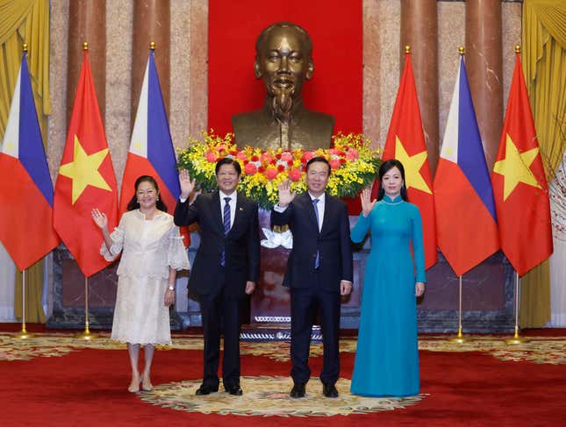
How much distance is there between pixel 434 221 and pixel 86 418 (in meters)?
5.33

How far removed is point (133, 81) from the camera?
38.6 ft

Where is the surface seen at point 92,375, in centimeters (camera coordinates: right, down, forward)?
(-145, 124, 736)

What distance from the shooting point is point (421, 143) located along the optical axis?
1024 cm

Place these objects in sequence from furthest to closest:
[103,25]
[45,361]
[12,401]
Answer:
[103,25], [45,361], [12,401]

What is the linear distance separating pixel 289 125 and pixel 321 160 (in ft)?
13.8

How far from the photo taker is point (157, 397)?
633 cm

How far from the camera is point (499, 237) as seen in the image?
399 inches

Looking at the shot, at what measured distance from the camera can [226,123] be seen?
1205cm

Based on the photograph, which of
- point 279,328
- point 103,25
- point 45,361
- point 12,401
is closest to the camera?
point 12,401

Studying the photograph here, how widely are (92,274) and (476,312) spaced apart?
429 cm

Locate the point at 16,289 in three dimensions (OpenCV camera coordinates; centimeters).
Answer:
(-323, 92, 1169)

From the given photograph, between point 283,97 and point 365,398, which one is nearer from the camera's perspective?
point 365,398

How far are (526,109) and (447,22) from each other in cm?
236

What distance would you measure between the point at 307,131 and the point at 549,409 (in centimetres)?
527

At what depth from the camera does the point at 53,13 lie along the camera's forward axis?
1185cm

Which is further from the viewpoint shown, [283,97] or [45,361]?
[283,97]

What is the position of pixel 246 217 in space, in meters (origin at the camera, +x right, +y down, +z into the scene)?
(-0.25, 0.03, 6.53)

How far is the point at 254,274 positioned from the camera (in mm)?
6508

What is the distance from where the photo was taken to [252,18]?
477 inches

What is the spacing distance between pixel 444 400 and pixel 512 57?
6.78 meters

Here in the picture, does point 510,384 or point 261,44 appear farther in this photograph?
point 261,44

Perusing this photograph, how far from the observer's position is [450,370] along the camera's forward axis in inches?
307
